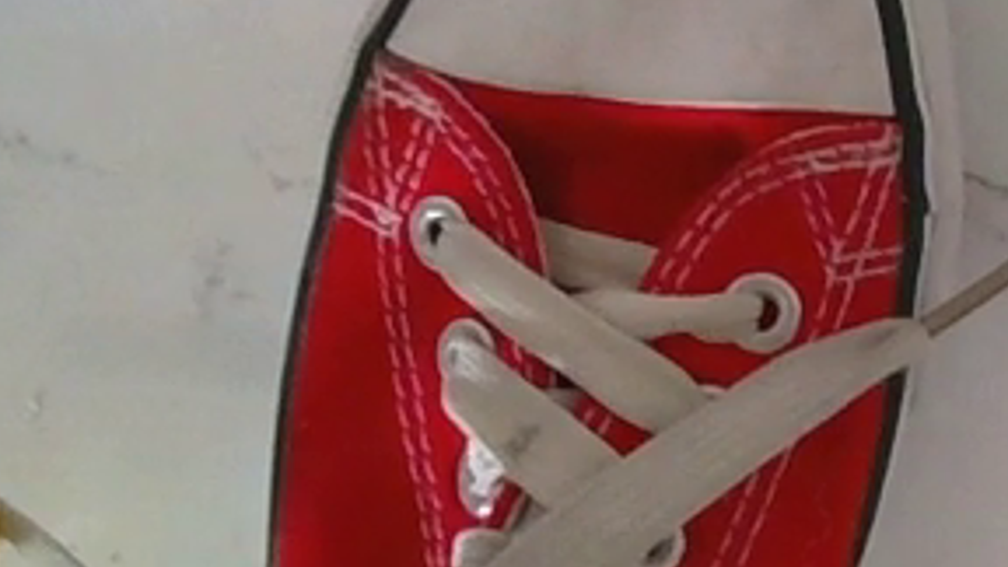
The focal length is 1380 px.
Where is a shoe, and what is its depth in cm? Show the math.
Pixel: (645, 155)
Edges: (304, 264), (900, 391)
Size in pixels = √((900 − 304)² + (391 − 264)²) = 609 px
Real size ≈ 8.3 cm
Distance from the camera = focal length × real size ÷ size in pixels = 1380 × 8.3 ÷ 609 = 18.8 cm
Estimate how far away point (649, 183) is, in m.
0.173
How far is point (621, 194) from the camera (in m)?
0.175
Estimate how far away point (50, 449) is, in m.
0.226
